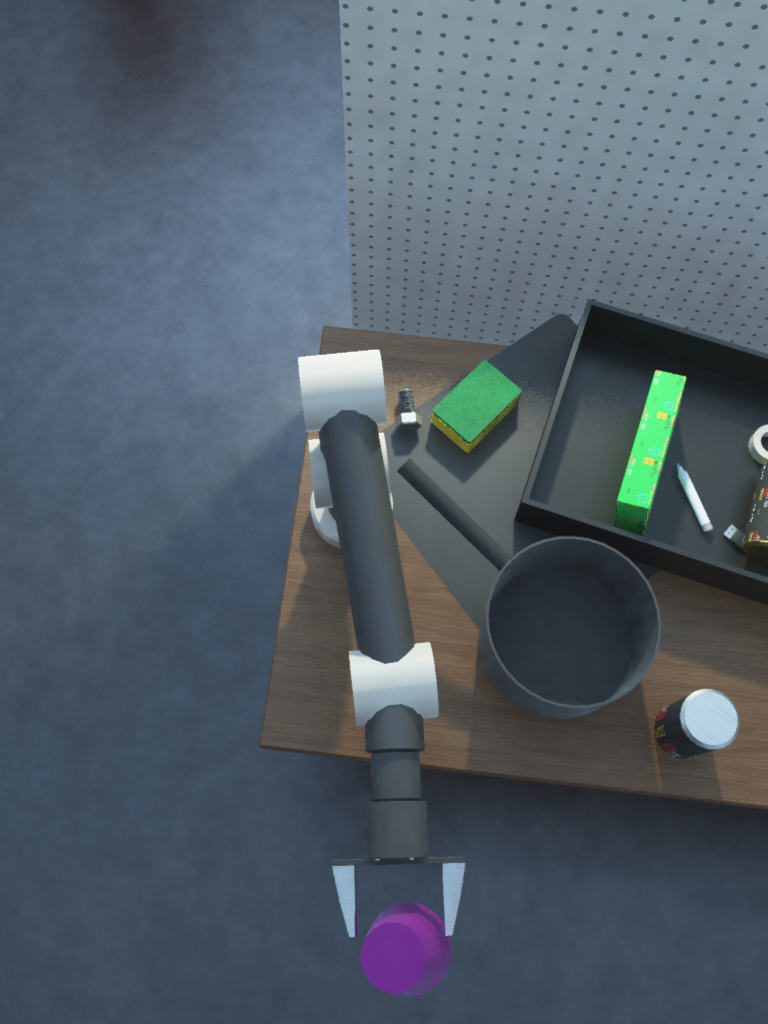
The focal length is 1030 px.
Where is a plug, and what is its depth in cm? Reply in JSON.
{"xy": [734, 536], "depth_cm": 132.1}
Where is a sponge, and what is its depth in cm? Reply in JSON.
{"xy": [476, 406], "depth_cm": 134.6}
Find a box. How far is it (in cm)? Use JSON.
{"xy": [649, 452], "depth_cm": 126.2}
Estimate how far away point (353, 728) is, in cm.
124.9
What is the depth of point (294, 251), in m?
2.314
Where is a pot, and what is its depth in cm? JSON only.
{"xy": [558, 617], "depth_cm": 129.1}
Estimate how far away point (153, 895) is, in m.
1.881
